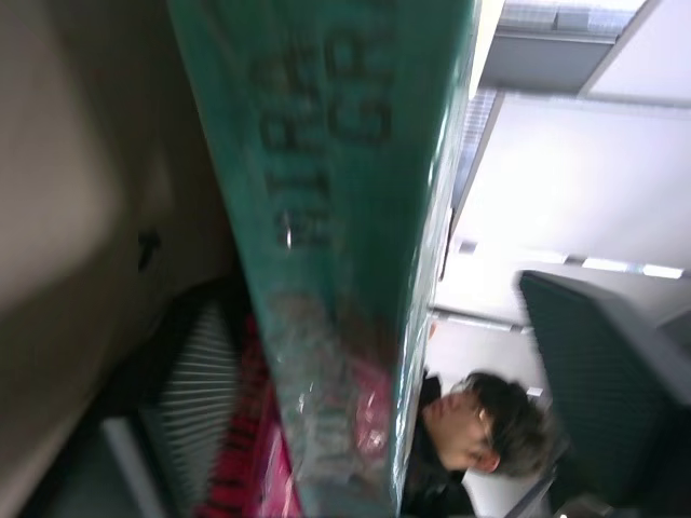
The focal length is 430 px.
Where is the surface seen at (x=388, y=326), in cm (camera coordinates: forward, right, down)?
(7.0, 0.7, 1.1)

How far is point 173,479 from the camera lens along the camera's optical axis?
6.6 cm

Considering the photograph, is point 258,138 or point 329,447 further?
point 329,447

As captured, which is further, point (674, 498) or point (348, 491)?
point (348, 491)

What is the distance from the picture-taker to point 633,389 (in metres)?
0.066

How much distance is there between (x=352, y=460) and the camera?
0.102m

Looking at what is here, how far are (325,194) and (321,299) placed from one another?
18mm

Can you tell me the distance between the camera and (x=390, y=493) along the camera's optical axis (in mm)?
111

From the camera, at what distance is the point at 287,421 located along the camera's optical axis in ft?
0.313

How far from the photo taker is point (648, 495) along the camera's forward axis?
0.067 metres

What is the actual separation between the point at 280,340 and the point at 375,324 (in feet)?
0.060

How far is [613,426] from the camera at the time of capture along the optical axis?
0.233ft

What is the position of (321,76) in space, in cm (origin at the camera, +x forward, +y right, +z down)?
(5.3, -0.3, -2.3)

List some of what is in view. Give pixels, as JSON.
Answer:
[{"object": "person", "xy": [475, 433]}]

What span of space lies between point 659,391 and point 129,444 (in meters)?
0.076

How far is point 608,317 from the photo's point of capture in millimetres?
72

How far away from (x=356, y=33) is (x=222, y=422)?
7.2 cm
